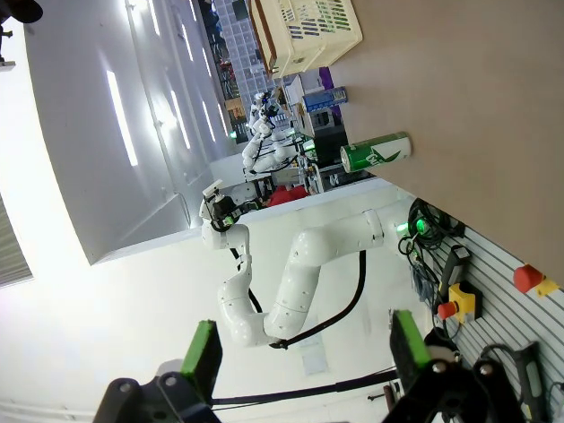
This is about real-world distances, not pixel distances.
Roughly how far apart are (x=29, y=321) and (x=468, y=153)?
10.264ft

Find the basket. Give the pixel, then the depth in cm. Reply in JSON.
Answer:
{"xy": [308, 23], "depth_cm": 60.7}

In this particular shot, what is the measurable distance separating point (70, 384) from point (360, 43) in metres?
3.293

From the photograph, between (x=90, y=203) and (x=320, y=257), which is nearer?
(x=320, y=257)

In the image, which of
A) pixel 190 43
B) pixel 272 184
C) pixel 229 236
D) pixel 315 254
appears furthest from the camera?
pixel 190 43

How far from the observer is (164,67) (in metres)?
3.987

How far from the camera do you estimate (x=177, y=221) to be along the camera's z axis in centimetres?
369.3

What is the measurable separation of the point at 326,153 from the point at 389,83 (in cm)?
218.3

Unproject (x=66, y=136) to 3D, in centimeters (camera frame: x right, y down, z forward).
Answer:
(-156.9, -55.6, 195.0)

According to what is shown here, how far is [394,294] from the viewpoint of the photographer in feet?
6.437

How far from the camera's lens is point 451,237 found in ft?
2.392

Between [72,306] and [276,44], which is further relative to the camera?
[72,306]

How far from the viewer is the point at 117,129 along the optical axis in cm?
272.0

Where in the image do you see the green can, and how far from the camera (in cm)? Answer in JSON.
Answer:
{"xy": [377, 151], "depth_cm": 57.5}

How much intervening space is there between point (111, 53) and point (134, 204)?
5.188 ft

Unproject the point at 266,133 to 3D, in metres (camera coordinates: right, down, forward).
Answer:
(-0.151, -0.782, 3.154)

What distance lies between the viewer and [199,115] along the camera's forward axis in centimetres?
533.6

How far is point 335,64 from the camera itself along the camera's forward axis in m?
0.916

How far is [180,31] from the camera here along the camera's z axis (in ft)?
15.293
